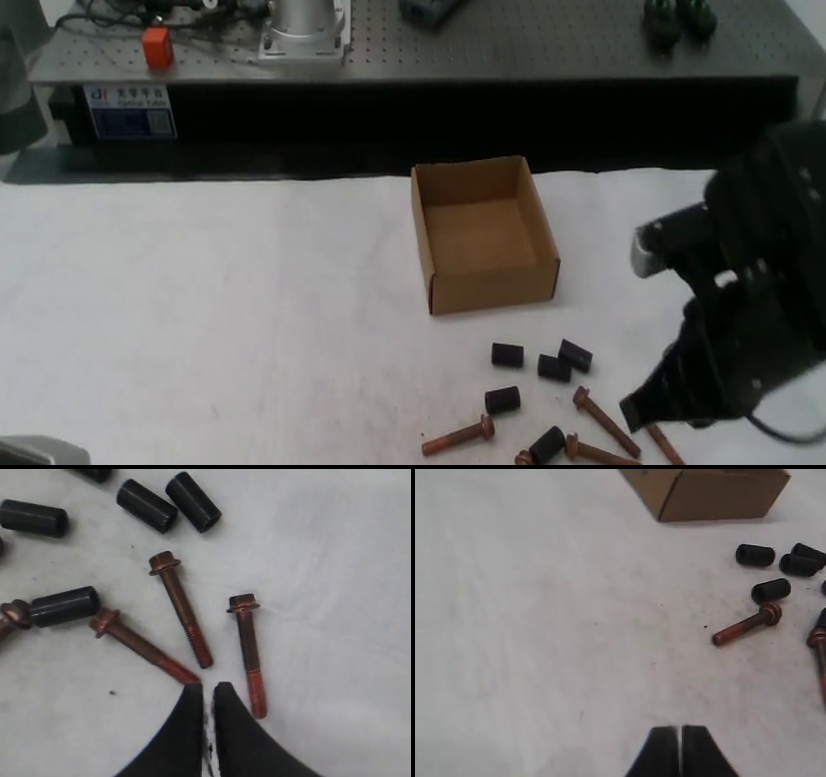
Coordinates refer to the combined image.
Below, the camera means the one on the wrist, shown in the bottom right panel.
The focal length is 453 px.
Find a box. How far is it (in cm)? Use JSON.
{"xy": [693, 474], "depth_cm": 38.0}
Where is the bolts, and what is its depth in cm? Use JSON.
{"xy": [748, 627], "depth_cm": 35.1}
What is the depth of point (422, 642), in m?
0.24
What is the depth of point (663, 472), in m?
0.38
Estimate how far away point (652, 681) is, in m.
0.28
